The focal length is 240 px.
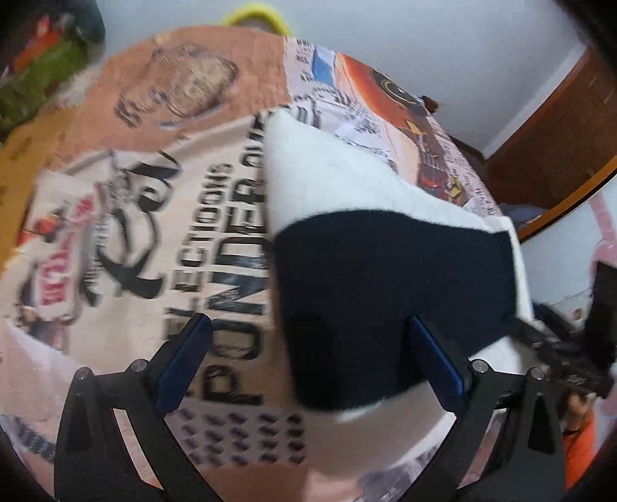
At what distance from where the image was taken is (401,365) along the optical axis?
0.327 ft

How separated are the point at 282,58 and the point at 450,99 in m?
1.50

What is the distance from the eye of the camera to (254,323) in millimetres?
153

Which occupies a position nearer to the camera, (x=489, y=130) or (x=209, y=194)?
(x=209, y=194)

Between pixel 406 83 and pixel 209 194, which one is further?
pixel 406 83

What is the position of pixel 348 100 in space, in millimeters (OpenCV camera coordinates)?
(55, -208, 283)

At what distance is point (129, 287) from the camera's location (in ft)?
0.46

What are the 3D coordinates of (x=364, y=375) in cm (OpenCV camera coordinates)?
(2.5, 5.7, 9.5)

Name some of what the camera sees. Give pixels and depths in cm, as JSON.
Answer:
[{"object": "blanket", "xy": [185, 239], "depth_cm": 17.0}]

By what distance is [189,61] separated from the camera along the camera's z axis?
10.96 inches

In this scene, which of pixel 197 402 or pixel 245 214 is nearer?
pixel 197 402

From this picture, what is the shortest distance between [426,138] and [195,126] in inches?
15.80

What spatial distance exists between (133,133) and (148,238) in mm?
214

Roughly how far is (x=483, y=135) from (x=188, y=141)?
2264 millimetres

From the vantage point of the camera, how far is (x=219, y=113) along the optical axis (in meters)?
0.28

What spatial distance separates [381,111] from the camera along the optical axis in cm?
39.2

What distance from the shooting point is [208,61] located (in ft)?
0.95

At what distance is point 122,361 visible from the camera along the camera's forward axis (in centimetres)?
11.3
